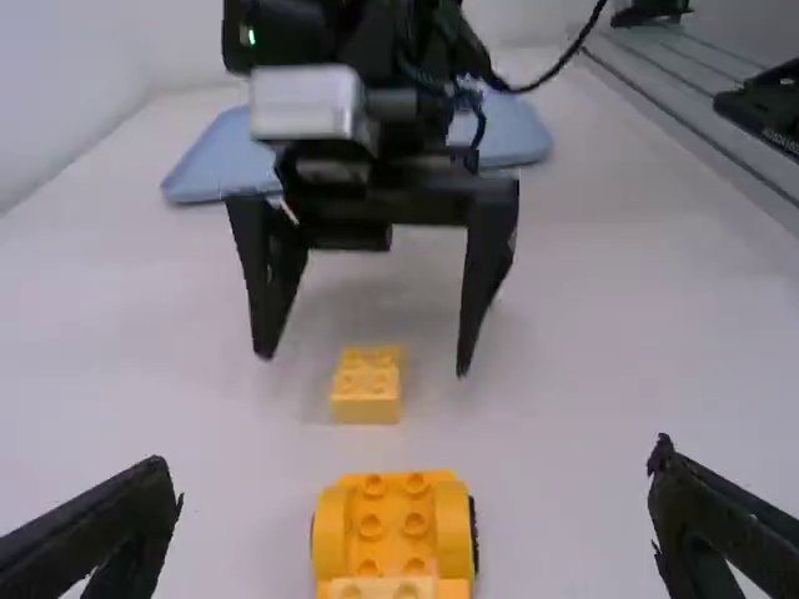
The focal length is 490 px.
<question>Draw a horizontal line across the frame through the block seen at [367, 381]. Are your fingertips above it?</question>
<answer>No.</answer>
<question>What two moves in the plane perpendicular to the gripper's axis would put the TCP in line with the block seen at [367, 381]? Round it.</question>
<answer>The in-plane displacement from the gripper axis to the block seen at [367, 381] amounts to 2 cm left and 7 cm down.</answer>
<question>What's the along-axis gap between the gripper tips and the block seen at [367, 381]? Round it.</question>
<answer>The gripper's remaining advance to be level with the block seen at [367, 381] is 13 cm.</answer>
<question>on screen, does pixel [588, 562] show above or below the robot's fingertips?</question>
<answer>In the photo, pixel [588, 562] is below the robot's fingertips.</answer>
